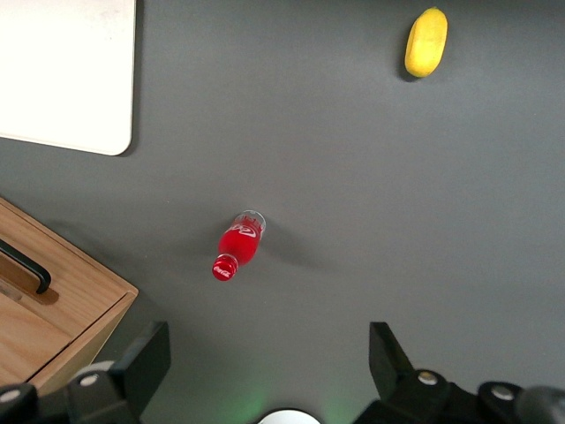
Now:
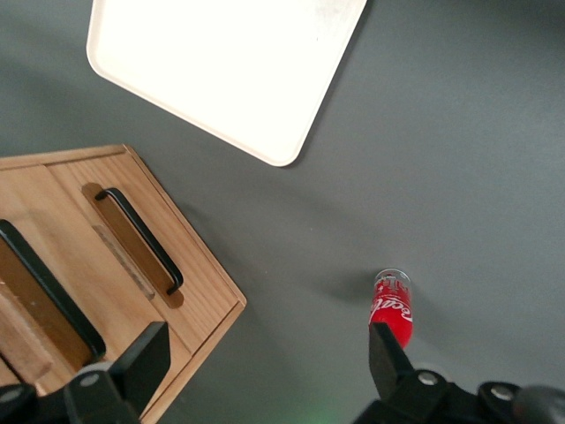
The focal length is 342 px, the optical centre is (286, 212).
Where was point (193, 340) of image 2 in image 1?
[74, 326]
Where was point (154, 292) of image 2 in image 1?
[21, 295]
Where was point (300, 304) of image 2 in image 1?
[185, 274]
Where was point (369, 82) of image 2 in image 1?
[165, 61]
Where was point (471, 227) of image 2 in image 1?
[288, 153]
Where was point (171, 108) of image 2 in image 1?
[5, 133]
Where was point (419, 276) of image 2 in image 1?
[268, 209]
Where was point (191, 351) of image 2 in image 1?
[71, 335]
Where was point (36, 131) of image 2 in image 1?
out of view
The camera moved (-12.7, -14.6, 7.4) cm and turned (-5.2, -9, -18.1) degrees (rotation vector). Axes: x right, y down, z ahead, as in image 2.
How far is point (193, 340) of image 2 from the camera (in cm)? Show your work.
Same point in image 1: (74, 326)
Lens distortion: small
Without the rotation = (74, 326) rotated by (5.2, 9, 18.1) degrees = (127, 229)
Shift in y = 229 - 340 = -111 px
Pixels from centre = 229 - 212 = 17 px
Depth = (focal length · move down - pixels from centre · move ahead) / shift = (342 · (-14.6) - 17 · 7.4) / (-111) = (-4993.2 - 125.8) / (-111) = -5119 / (-111) = 46.1 cm
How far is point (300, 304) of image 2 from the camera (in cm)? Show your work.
Same point in image 1: (185, 274)
Lens distortion: small
Without the rotation = (185, 274) rotated by (5.2, 9, 18.1) degrees = (232, 217)
Shift in y = 217 - 304 = -87 px
Pixels from centre = 217 - 212 = 5 px
Depth = (focal length · move down - pixels from centre · move ahead) / shift = (342 · (-14.6) - 5 · 7.4) / (-87) = (-4993.2 - 37) / (-87) = -5030.2 / (-87) = 57.8 cm
